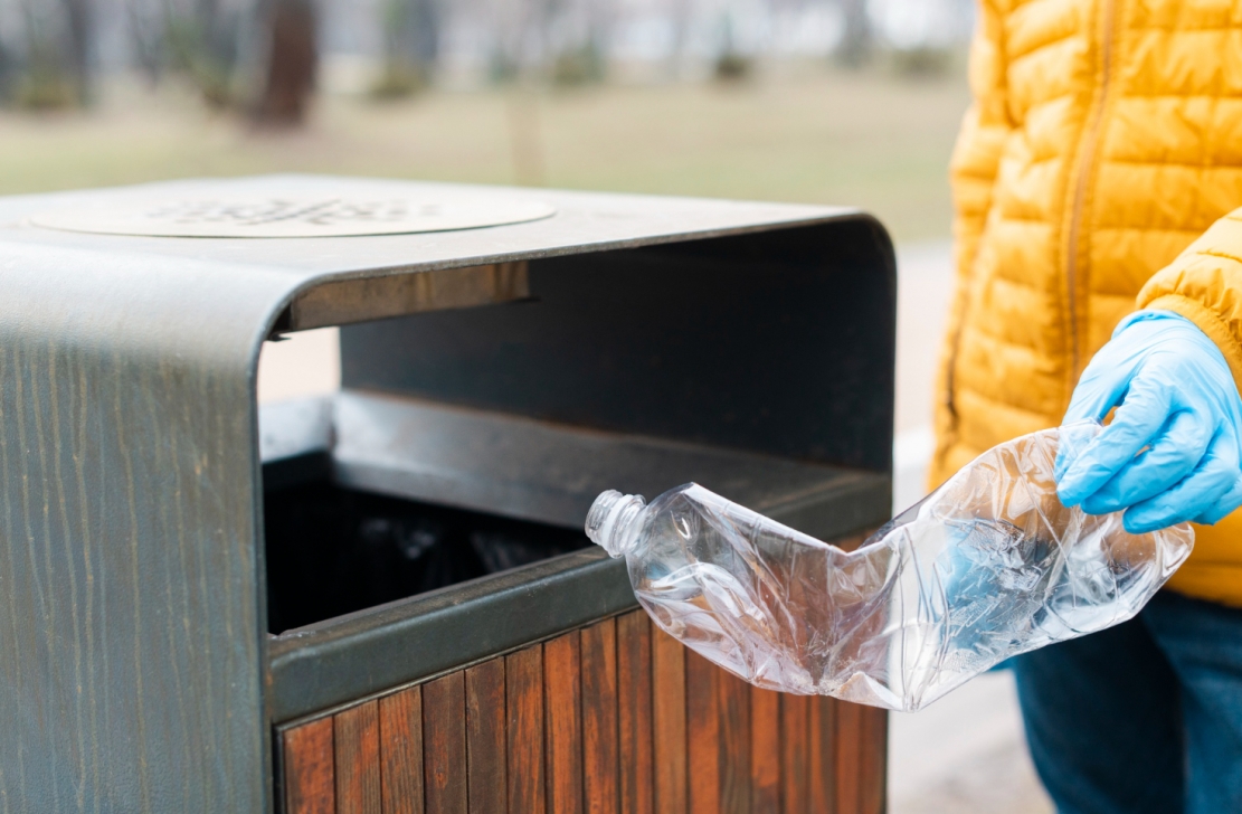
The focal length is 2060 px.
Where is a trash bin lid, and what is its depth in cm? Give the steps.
Location: (294, 211)
Edge pixels: (30, 219), (556, 208)
Span in pixels = √((556 - 30)² + (219 - 208)²) = 526 px
Actual span ≈ 28.9 cm
Distance from the camera = focal length · actual span / span in pixels = 2060 · 28.9 / 526 = 113.2 cm
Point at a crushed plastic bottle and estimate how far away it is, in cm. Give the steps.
Location: (890, 583)
Edge pixels: (636, 593), (1187, 554)
Span in pixels = √((1187 - 636)² + (593 - 554)²) = 552 px
Actual span ≈ 27.1 cm
Distance from the camera = focal length · actual span / span in pixels = 2060 · 27.1 / 552 = 101.1 cm
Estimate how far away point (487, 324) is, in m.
1.313
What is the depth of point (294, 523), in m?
1.312
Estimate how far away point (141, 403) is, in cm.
90.4
